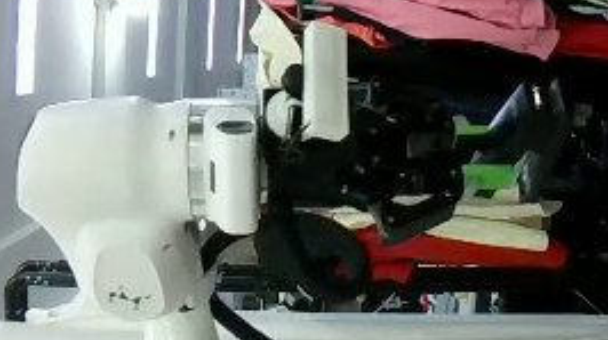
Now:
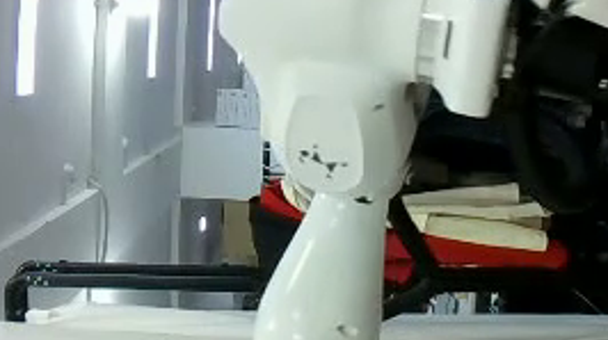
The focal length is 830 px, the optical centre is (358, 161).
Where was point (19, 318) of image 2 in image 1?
[19, 317]
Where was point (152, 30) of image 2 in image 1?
[151, 29]
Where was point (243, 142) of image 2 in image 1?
hidden
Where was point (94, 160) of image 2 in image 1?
hidden
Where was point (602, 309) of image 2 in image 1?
[602, 308]
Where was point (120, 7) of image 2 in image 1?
[119, 6]
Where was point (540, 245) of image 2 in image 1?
[541, 245]
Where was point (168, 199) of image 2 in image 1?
hidden
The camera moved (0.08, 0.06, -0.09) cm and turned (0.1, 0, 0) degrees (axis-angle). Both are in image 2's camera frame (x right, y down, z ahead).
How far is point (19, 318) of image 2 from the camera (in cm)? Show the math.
In image 1: (19, 317)
Lens distortion: too large to triangulate
Depth by eye ≈ 201.7 cm
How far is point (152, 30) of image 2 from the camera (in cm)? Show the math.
In image 1: (151, 29)
Lens distortion: too large to triangulate
Depth by eye ≈ 436.5 cm
